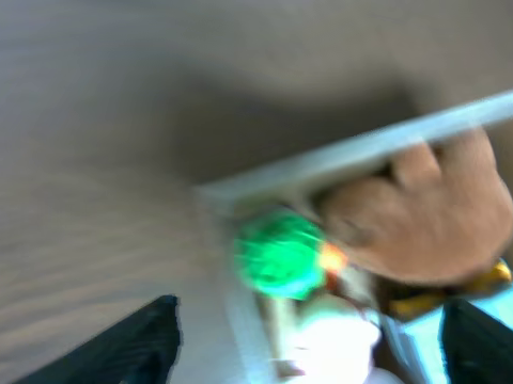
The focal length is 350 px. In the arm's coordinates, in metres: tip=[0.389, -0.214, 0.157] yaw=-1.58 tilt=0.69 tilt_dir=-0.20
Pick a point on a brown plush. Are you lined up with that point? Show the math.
Brown plush: at (420, 223)
Going straight down, the gripper lands at: (274, 293)
Error right in the image ~ 0.083 m
Error up in the image ~ 0.040 m
Image right, in the arm's axes = (cos(yaw), sin(yaw)) = (cos(-1.58), sin(-1.58)) = (-0.009, -1.000)
Image up, in the arm's axes = (-sin(yaw), cos(yaw)) = (1.000, -0.009)
Move = error right * image right + error up * image up = 0.083 * (-0.009, -1.000) + 0.040 * (1.000, -0.009) = (0.039, -0.083) m
Target = tip + move = (0.389, -0.214) + (0.039, -0.083) = (0.428, -0.297) m
Length of the move = sqrt(0.039**2 + (-0.083)**2) = 0.092 m
Lined up (within 0.02 m)? 0.092 >= 0.02, so no
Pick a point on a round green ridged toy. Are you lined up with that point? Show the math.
Round green ridged toy: at (279, 241)
Going straight down, the gripper lands at: (274, 293)
Error right in the image ~ 0.002 m
Error up in the image ~ 0.029 m
Image right, in the arm's axes = (cos(yaw), sin(yaw)) = (cos(-1.58), sin(-1.58)) = (-0.009, -1.000)
Image up, in the arm's axes = (-sin(yaw), cos(yaw)) = (1.000, -0.009)
Move = error right * image right + error up * image up = 0.002 * (-0.009, -1.000) + 0.029 * (1.000, -0.009) = (0.029, -0.002) m
Target = tip + move = (0.389, -0.214) + (0.029, -0.002) = (0.418, -0.216) m
Length of the move = sqrt(0.029**2 + (-0.002)**2) = 0.029 m
Lined up (within 0.02 m)? 0.029 >= 0.02, so no
